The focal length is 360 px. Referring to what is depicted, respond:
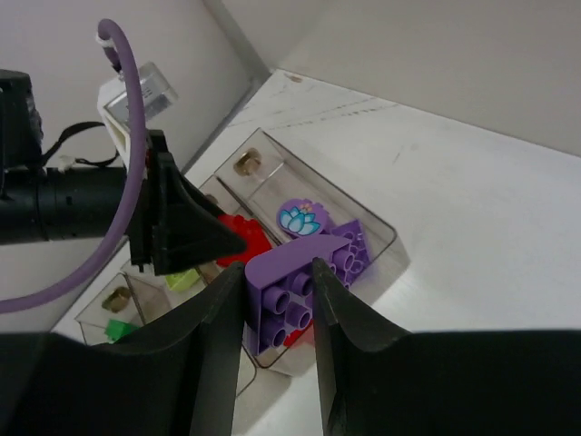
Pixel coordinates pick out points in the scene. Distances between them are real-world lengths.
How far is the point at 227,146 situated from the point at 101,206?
325 millimetres

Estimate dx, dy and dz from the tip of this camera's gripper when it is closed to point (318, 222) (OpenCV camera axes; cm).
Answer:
(3.1, -1.7, 21.3)

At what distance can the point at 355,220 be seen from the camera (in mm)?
355

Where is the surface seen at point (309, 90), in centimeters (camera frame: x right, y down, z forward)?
(2.5, -19.0, 52.2)

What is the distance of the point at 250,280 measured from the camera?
0.132 m

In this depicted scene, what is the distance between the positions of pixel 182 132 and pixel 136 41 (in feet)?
0.535

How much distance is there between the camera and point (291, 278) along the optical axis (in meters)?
0.140

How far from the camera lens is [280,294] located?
0.132 m

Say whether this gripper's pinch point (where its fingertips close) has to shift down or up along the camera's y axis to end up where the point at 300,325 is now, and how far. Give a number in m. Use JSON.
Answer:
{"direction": "down", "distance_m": 0.026}

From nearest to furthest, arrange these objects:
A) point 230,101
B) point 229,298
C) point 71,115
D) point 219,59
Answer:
point 229,298, point 71,115, point 219,59, point 230,101

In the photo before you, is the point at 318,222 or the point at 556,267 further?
the point at 318,222

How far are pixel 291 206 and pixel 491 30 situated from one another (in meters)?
0.231

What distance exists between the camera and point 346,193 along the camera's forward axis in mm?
397

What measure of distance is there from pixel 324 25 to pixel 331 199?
0.642 ft

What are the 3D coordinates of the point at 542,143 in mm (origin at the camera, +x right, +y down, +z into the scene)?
(228, -71, 323)

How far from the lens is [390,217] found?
0.366 metres

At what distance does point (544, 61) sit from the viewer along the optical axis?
0.254m

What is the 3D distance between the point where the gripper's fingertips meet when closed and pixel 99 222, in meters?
0.165

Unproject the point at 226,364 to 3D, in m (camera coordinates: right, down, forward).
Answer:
(-0.017, 0.037, 0.091)

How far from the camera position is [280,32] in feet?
1.578

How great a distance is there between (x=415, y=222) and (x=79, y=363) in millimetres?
346

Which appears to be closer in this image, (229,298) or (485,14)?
(229,298)

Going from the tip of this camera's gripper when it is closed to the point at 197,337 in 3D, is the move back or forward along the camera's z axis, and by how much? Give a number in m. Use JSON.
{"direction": "back", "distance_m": 0.077}

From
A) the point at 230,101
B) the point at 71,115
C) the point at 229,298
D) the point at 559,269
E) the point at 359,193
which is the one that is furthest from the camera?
the point at 230,101

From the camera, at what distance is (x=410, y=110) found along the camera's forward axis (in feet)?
1.371

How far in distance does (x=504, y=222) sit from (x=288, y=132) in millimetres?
297

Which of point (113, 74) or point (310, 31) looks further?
point (113, 74)
